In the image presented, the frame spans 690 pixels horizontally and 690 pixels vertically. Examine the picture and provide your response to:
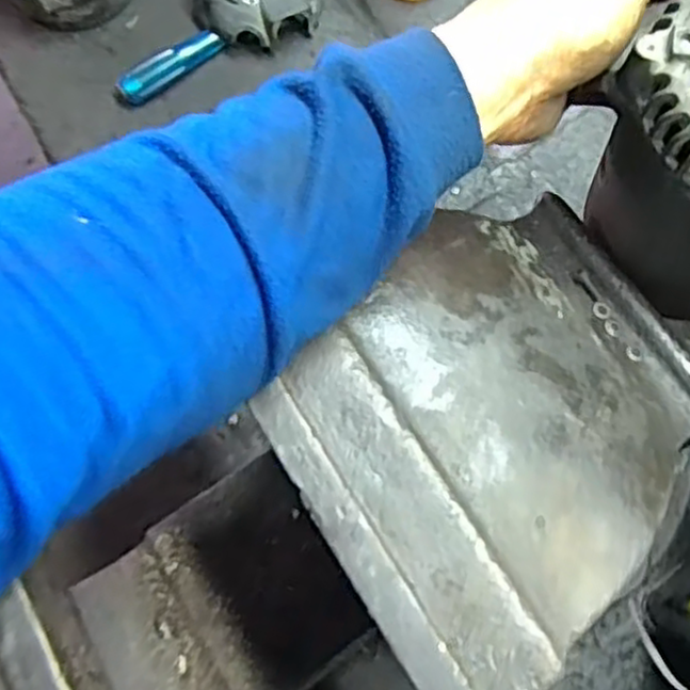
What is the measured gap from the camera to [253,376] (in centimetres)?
28.8

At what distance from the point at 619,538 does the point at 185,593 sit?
215 mm

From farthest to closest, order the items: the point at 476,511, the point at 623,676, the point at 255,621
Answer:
the point at 623,676
the point at 255,621
the point at 476,511

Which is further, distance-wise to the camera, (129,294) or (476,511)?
(476,511)

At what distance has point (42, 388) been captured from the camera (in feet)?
0.79

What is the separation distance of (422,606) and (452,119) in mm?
173

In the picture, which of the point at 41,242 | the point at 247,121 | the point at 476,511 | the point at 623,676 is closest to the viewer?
the point at 41,242

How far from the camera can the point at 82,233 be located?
247 millimetres

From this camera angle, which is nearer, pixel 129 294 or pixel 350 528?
pixel 129 294

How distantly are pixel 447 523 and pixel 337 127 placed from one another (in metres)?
0.15

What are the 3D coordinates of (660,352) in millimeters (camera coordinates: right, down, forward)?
(158, 4, 379)

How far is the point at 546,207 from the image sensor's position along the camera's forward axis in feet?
1.34

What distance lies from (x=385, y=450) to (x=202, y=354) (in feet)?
0.27

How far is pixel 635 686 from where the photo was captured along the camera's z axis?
0.52m

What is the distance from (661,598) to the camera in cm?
52.5

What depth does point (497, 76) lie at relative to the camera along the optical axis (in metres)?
0.28

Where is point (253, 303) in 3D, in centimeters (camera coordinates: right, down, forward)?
(-2.9, -1.5, 26.5)

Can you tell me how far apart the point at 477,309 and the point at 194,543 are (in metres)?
0.19

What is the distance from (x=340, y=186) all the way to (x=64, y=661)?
18.5 cm

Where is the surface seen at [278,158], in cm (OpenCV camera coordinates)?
(-2.2, -6.3, 26.3)

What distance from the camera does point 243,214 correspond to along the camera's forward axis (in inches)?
10.15

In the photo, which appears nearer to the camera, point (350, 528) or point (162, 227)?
point (162, 227)

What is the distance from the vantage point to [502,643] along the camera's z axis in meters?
0.28
